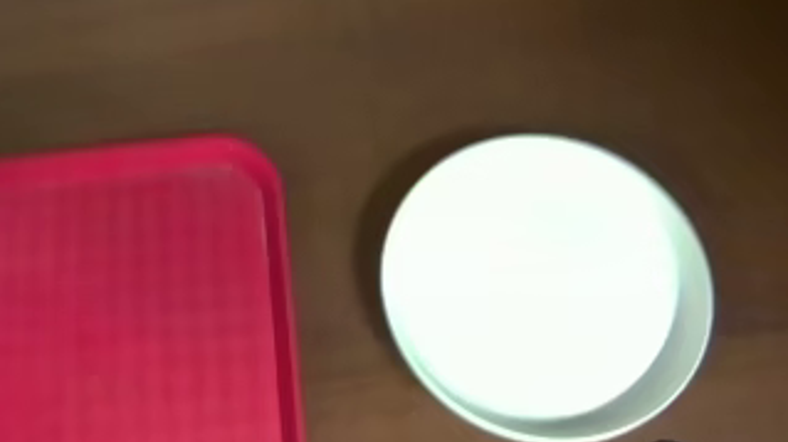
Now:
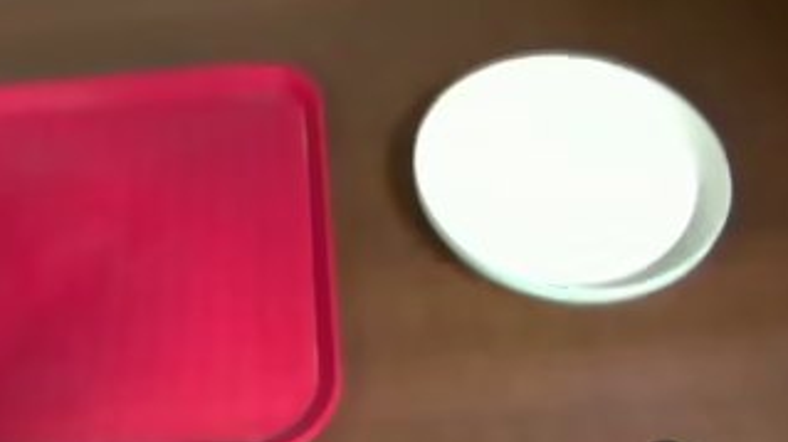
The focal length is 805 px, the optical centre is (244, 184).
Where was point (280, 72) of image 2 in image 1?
[232, 148]
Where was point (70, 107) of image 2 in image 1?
[4, 189]
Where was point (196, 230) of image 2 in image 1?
[152, 350]
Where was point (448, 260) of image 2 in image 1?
[417, 386]
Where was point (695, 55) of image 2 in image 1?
[682, 111]
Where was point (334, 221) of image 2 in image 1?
[298, 334]
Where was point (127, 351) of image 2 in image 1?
out of view
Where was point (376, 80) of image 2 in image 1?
[338, 147]
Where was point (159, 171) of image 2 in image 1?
[108, 273]
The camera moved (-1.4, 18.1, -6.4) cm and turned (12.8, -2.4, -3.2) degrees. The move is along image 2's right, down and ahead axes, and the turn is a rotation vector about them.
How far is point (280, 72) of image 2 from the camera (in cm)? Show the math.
In image 1: (232, 148)
Lens distortion: small
Without the rotation = (232, 148) rotated by (-12.8, 2.4, 3.2) degrees = (263, 330)
Disparity in y = 330 - 72 = 258 px
Pixels from centre = 330 - 184 = 146 px
Depth = (focal length * move down - pixels from centre * move ahead) / disparity = (805 * 18.1 - 146 * (-6.4)) / 258 = (14570.5 - (-934.4)) / 258 = 15504.9 / 258 = 60.1 cm
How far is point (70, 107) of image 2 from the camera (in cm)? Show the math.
In image 1: (4, 189)
Lens distortion: small
Without the rotation = (4, 189) rotated by (-12.8, 2.4, 3.2) degrees = (30, 358)
Disparity in y = 358 - 107 = 251 px
Pixels from centre = 358 - 184 = 174 px
Depth = (focal length * move down - pixels from centre * move ahead) / disparity = (805 * 18.1 - 174 * (-6.4)) / 251 = (14570.5 - (-1113.6)) / 251 = 15684.1 / 251 = 62.5 cm
